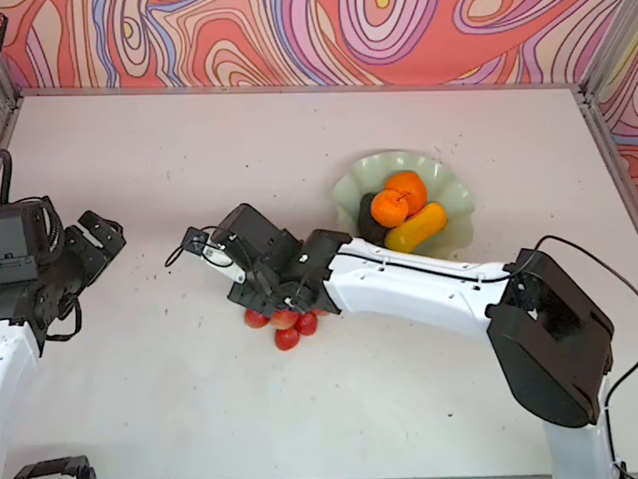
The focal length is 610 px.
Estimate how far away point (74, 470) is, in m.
0.654
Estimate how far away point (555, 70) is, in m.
1.275
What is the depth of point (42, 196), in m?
0.739
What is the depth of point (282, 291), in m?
0.648
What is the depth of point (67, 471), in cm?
65.0
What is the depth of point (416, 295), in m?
0.558
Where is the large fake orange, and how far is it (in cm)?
(411, 184), 102.5 cm
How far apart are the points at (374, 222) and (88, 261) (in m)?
0.443
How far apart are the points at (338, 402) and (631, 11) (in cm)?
87.3
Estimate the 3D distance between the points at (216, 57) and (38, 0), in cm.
34.5
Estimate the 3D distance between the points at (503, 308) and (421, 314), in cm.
9.2
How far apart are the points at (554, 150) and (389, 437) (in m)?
0.630
